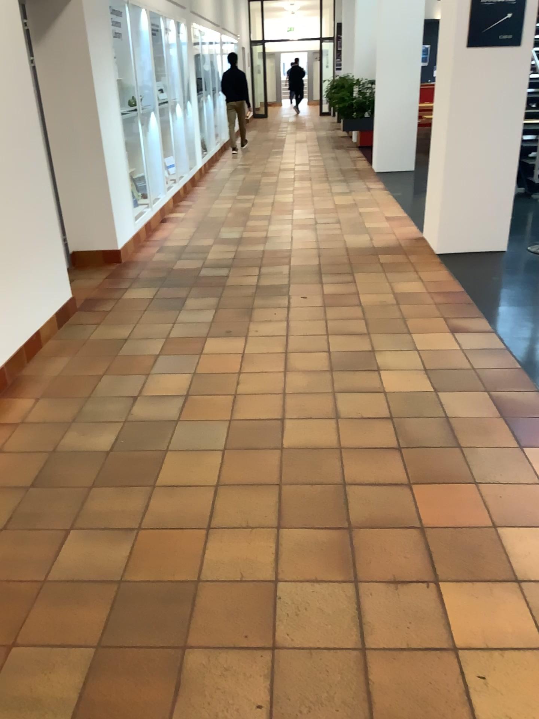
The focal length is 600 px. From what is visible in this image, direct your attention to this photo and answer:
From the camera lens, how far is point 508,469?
240 cm

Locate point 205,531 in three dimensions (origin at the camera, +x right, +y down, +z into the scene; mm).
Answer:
(-226, 640, 2143)

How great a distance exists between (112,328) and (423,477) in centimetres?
236

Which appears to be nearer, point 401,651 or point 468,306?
point 401,651

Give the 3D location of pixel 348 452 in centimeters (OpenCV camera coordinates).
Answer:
(34, 43, 256)

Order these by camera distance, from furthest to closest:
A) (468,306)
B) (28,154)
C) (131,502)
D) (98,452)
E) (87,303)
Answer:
(87,303) → (468,306) → (28,154) → (98,452) → (131,502)

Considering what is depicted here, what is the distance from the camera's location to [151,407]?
9.75 feet

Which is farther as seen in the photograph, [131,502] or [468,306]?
[468,306]

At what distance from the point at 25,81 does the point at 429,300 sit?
2871mm

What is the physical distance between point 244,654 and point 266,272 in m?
3.49

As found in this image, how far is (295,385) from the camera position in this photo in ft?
10.3

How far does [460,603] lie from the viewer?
1799 mm

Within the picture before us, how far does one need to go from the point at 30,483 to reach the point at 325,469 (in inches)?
47.3

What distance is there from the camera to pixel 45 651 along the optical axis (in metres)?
1.71

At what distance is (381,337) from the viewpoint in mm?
3641

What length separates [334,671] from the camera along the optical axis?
162 cm

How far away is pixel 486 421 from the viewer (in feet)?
8.97

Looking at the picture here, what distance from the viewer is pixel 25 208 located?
11.5 ft

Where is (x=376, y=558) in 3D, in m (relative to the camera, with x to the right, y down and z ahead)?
(0.36, 0.68, 1.98)

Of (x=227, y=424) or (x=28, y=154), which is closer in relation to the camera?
(x=227, y=424)

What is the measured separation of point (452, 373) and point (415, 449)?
770 millimetres

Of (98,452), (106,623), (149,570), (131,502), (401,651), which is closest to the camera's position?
(401,651)

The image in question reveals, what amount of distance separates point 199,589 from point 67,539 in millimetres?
554
